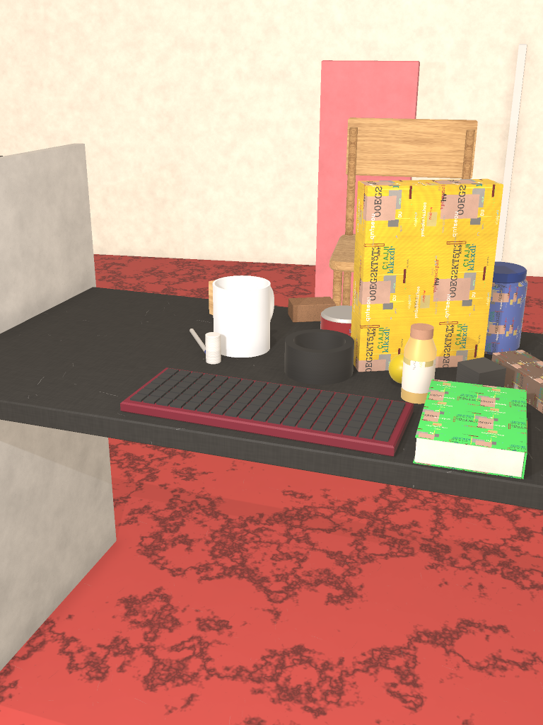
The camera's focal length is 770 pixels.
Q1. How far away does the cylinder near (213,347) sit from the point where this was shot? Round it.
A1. 1.2m

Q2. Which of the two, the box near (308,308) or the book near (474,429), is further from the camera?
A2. the box

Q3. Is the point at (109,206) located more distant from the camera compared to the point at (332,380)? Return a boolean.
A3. true

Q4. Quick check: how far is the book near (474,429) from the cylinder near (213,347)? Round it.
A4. 0.4m

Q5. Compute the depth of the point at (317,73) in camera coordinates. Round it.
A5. 3.8m

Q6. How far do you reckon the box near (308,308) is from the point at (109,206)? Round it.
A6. 3.1m

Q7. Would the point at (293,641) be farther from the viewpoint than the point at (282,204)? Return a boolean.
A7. false

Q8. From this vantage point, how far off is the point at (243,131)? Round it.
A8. 4.0m

